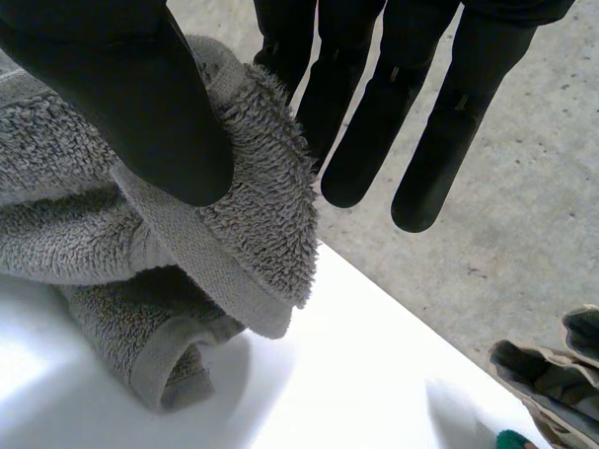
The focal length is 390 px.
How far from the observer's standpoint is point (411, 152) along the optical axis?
56.6cm

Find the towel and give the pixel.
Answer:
[228,211]

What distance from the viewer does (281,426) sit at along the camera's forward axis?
0.24 m

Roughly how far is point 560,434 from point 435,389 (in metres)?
0.17

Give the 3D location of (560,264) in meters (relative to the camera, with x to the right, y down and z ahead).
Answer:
(0.358, 0.055, 0.536)

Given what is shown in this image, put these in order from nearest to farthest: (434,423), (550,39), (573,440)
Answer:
(573,440) < (434,423) < (550,39)

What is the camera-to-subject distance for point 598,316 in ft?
0.83

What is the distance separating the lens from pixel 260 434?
226 millimetres

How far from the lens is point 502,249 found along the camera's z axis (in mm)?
553

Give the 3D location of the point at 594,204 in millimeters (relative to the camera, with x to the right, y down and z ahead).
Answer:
(389, -26, 513)

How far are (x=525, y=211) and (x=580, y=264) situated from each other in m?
0.10

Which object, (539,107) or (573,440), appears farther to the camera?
(539,107)

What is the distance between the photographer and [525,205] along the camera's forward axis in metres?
0.54

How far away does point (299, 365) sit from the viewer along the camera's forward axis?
11.87 inches

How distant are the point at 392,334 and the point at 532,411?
22.7 centimetres

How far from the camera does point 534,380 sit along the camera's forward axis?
30.5 cm

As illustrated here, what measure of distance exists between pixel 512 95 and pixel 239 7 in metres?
0.43
